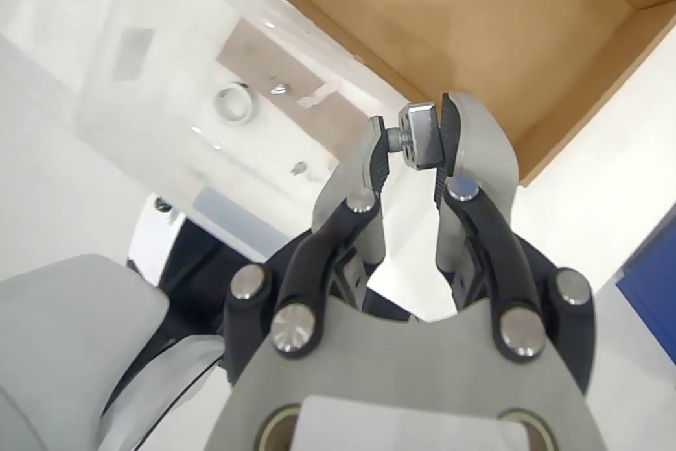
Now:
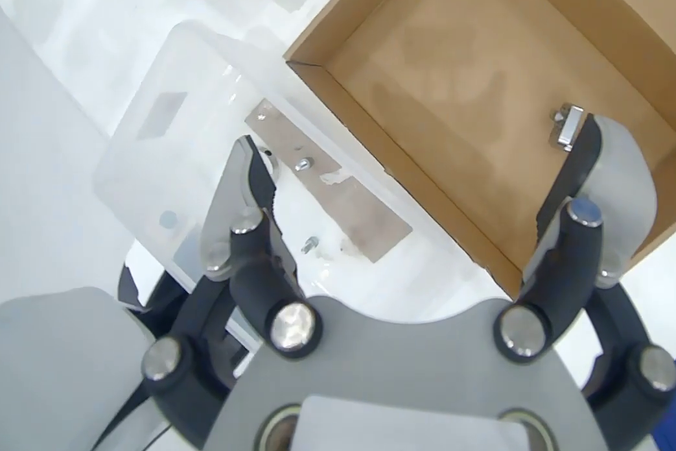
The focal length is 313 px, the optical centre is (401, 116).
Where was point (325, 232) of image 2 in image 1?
[312, 155]
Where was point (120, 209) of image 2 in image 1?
[106, 148]
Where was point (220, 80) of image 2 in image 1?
[187, 21]
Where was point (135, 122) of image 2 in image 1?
[107, 60]
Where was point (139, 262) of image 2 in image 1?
[144, 253]
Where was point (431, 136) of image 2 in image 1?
[398, 40]
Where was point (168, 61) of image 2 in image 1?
out of view
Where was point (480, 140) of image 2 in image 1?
[444, 36]
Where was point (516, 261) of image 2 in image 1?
hidden
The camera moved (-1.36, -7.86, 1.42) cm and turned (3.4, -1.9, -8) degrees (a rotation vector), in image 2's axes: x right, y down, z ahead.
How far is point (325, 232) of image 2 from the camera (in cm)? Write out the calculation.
Same point in image 1: (312, 155)
Lens distortion: small
With the camera's turn undone = (312, 155) rotated by (-3.4, 1.9, 8) degrees = (317, 161)
Disparity in y = 161 - 232 = -71 px
Pixels from centre = 161 - 116 = 45 px
Depth = (focal length × move down - pixels from centre × move ahead) / disparity = (313 × (-7.86) - 45 × 1.42) / (-71) = (-2460.18 - 63.9) / (-71) = -2524.08 / (-71) = 35.6 cm
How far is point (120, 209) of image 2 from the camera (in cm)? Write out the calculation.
Same point in image 1: (106, 148)
Lens distortion: too large to triangulate
Estimated depth ≈ 27.1 cm
